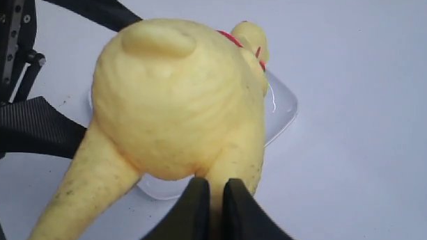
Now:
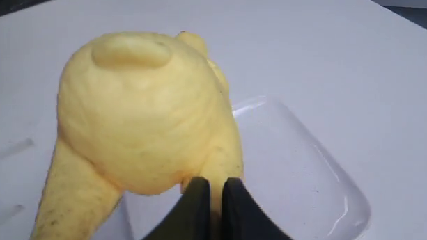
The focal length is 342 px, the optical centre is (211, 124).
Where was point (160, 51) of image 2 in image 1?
moved
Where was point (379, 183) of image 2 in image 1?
[307, 87]
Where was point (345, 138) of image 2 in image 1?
[280, 57]
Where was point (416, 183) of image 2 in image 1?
[335, 83]
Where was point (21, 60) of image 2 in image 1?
out of view
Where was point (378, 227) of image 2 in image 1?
[307, 120]
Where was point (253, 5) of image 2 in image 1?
out of view
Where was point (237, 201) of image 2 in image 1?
on the gripper
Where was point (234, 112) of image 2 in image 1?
hidden
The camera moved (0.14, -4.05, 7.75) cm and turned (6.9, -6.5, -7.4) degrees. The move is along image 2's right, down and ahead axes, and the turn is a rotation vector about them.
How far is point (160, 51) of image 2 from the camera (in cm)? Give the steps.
Match in image 1: it moved, so can't triangulate
Depth by eye ≈ 11.5 cm
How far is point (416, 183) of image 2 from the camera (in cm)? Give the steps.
Match in image 1: (335, 83)
Lens distortion: small
Without the rotation = (335, 83) rotated by (-6.9, 6.5, 7.4) degrees = (382, 143)
Parallax in y = 143 - 183 = -40 px
Pixels from centre = 143 - 124 = 19 px
Depth = (focal length * move down - pixels from centre * move ahead) / parallax = (342 * (-4.05) - 19 * 7.75) / (-40) = (-1385.1 - 147.25) / (-40) = -1532.35 / (-40) = 38.3 cm
